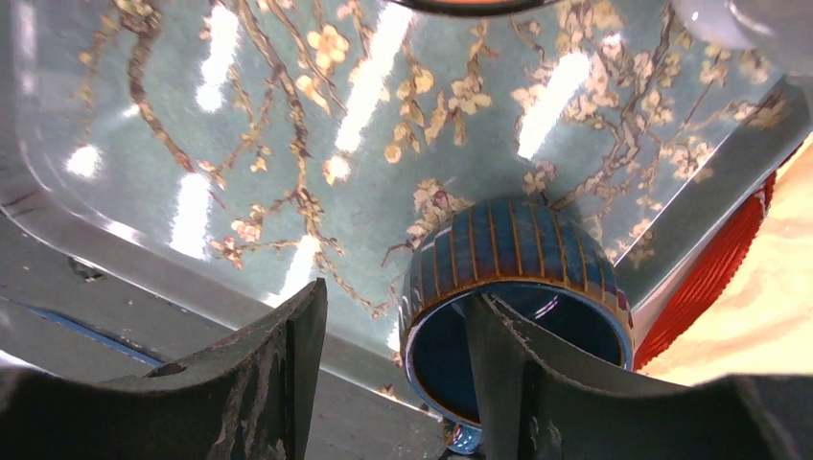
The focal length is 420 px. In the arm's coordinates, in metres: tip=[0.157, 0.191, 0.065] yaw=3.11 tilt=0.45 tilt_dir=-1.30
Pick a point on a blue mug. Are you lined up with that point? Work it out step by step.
Blue mug: at (509, 249)
Where the gripper would land: (403, 265)
Offset right in the image ≈ 0.038 m
Offset up in the image ≈ 0.020 m
Image right, in the arm's axes = (cos(yaw), sin(yaw)) = (cos(3.11), sin(3.11)) = (-1.000, 0.032)
Image up, in the arm's axes = (-sin(yaw), cos(yaw)) = (-0.032, -1.000)
Move = offset right · image right + offset up · image up = 0.038 · (-1.000, 0.032) + 0.020 · (-0.032, -1.000) = (-0.039, -0.019) m
Goal = tip + move = (0.157, 0.191) + (-0.039, -0.019) = (0.118, 0.172) m
Length of the move = √((-0.039)² + (-0.019)²) = 0.043 m
Lined up (within 0.02 m)? 0.043 ≥ 0.02, so no
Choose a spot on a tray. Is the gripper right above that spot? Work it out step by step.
Tray: at (252, 139)
Where the gripper would land: (403, 265)
Offset right in the image ≈ -0.071 m
Offset up in the image ≈ 0.041 m
Image right, in the arm's axes = (cos(yaw), sin(yaw)) = (cos(3.11), sin(3.11)) = (-1.000, 0.032)
Image up, in the arm's axes = (-sin(yaw), cos(yaw)) = (-0.032, -1.000)
Move = offset right · image right + offset up · image up = -0.071 · (-1.000, 0.032) + 0.041 · (-0.032, -1.000) = (0.070, -0.043) m
Goal = tip + move = (0.157, 0.191) + (0.070, -0.043) = (0.227, 0.148) m
Length of the move = √(0.070² + (-0.043)²) = 0.082 m
Lined up (within 0.02 m)? 0.082 ≥ 0.02, so no
